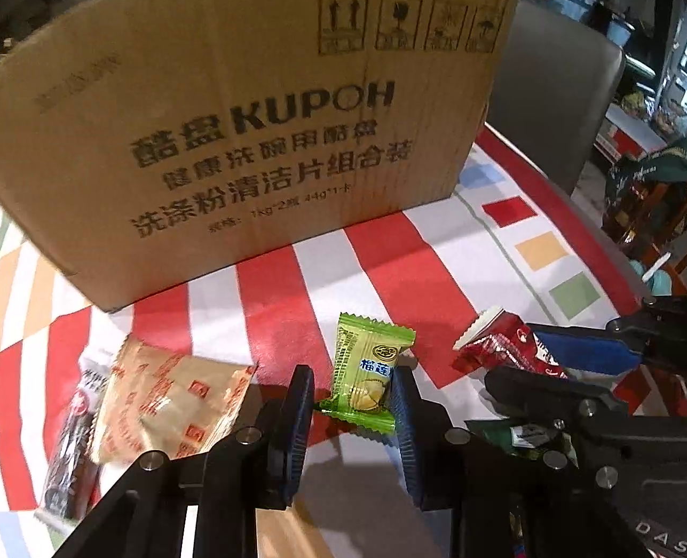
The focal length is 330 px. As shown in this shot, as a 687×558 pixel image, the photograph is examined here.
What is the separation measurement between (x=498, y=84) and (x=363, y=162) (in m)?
0.557

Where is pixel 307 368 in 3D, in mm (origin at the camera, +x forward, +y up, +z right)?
(115, -32, -13)

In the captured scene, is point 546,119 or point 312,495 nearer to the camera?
point 312,495

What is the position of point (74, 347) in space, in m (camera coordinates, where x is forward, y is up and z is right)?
(0.143, -0.038, -0.160)

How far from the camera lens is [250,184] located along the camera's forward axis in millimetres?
132

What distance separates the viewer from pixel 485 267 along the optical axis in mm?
176

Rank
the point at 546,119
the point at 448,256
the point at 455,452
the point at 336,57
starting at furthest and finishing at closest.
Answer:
the point at 546,119
the point at 448,256
the point at 336,57
the point at 455,452

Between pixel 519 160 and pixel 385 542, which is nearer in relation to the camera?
pixel 385 542

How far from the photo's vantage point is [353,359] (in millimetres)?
119

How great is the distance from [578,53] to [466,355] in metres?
0.584

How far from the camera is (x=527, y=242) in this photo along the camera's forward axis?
0.615 ft

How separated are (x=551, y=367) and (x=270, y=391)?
0.401 feet

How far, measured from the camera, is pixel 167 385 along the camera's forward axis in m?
0.107

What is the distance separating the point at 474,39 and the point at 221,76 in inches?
3.97

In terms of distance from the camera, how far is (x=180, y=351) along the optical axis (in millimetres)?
146

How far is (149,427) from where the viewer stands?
89 mm

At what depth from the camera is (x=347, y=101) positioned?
0.375ft

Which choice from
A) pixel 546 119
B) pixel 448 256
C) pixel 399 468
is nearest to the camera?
pixel 399 468

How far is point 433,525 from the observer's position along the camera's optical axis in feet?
0.345

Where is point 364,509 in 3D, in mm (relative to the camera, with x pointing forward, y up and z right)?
(110, -94, 8)

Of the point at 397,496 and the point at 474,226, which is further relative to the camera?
the point at 474,226

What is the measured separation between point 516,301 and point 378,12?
0.510 feet

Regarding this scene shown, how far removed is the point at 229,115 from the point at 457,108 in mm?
104
